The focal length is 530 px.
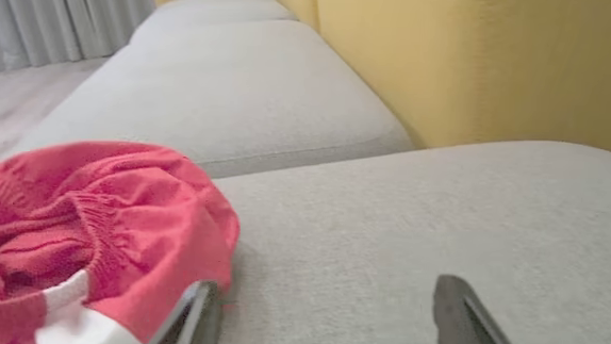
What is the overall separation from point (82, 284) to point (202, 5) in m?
2.048

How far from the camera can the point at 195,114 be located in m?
0.726

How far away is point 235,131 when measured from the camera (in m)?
0.677

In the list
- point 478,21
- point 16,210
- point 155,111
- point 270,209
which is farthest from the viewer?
point 155,111

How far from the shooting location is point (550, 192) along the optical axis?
15.33 inches

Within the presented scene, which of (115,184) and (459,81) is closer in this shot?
(115,184)

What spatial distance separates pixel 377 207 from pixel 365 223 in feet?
0.086

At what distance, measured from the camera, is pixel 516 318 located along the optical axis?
0.256 m

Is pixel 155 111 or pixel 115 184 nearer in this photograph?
pixel 115 184

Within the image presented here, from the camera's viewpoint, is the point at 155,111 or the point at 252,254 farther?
the point at 155,111

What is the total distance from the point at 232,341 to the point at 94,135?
517 millimetres

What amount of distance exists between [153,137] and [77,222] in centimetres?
39.5

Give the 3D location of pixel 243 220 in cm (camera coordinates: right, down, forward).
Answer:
(-4.5, 3.6, 38.3)

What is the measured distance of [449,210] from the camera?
371 millimetres

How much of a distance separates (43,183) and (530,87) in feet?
1.729

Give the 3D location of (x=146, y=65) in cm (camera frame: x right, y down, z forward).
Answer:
(-30.5, -20.0, 105.8)

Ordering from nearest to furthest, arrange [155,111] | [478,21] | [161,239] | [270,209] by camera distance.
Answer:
[161,239], [270,209], [478,21], [155,111]

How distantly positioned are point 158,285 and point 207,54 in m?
0.931

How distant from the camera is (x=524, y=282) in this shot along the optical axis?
28.3 cm

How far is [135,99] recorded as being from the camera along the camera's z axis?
822 mm

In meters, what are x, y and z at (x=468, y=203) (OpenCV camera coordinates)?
(0.119, 0.023, 0.379)

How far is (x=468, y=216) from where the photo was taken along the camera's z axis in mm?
359

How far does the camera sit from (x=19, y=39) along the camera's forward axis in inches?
137.98
